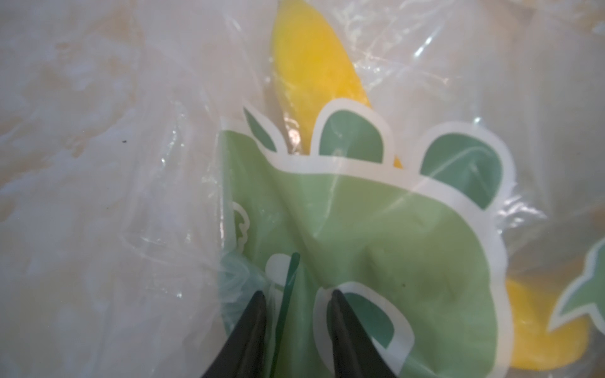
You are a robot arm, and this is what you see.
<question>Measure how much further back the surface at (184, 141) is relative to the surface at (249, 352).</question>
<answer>about 1.6 in</answer>
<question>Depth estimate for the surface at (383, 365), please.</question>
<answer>about 2.3 in</answer>
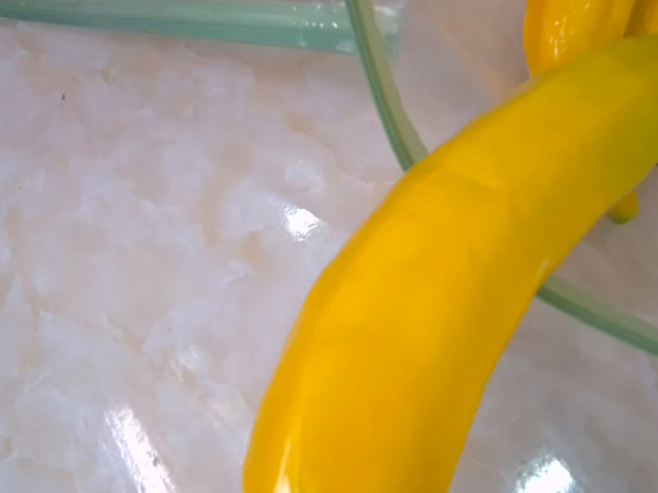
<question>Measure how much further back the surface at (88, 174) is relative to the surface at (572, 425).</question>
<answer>about 3.1 in</answer>
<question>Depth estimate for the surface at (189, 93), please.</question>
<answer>about 9.7 in</answer>
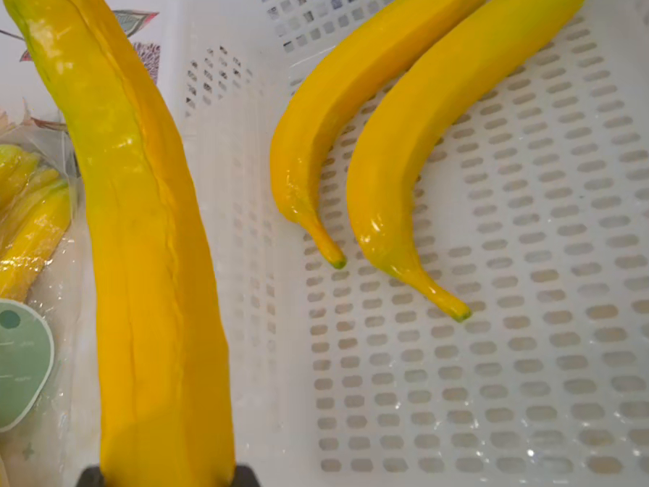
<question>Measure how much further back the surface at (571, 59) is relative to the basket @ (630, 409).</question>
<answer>about 2.5 in</answer>
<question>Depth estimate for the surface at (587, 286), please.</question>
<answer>about 10.3 in</answer>
